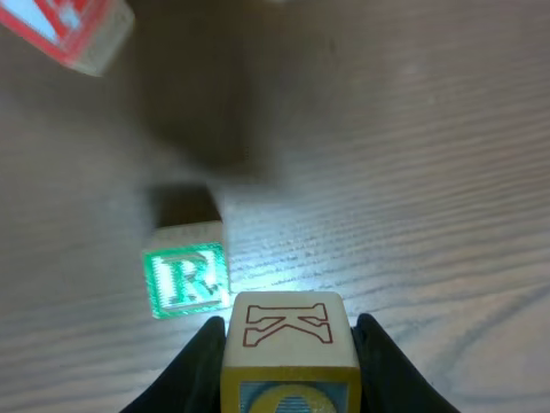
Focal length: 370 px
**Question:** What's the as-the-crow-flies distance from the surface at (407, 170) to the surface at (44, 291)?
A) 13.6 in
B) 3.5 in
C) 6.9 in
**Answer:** C) 6.9 in

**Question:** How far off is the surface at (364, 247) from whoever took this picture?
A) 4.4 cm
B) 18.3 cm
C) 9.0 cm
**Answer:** B) 18.3 cm

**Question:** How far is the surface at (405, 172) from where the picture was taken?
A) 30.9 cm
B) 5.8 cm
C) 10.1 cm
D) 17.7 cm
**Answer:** D) 17.7 cm

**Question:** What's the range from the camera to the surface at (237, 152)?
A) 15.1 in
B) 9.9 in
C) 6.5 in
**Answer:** C) 6.5 in

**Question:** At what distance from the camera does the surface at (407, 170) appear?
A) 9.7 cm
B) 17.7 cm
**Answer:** B) 17.7 cm

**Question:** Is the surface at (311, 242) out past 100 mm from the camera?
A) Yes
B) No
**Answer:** A) Yes

